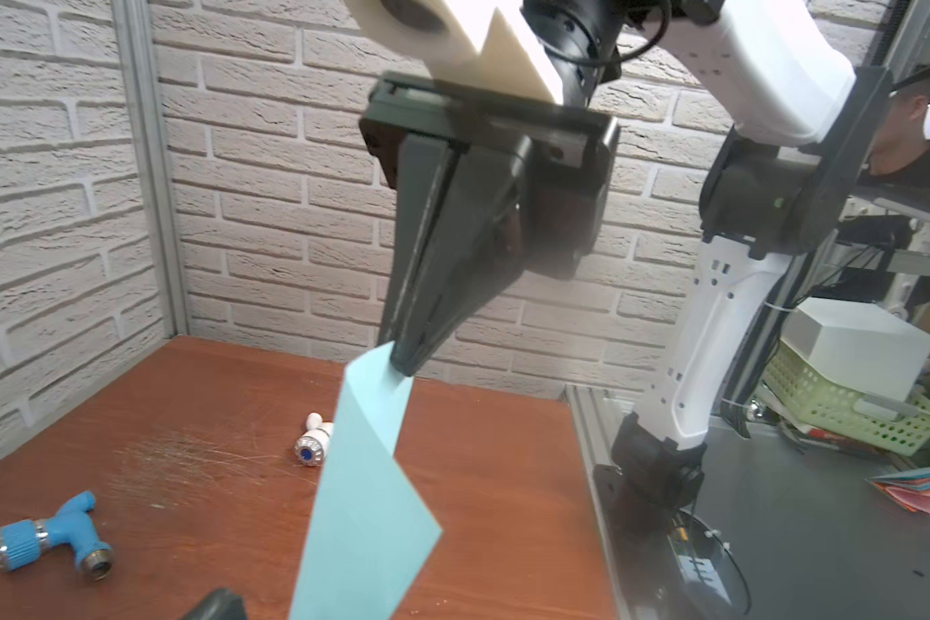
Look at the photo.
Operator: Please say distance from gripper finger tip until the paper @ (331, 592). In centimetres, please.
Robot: 3.8
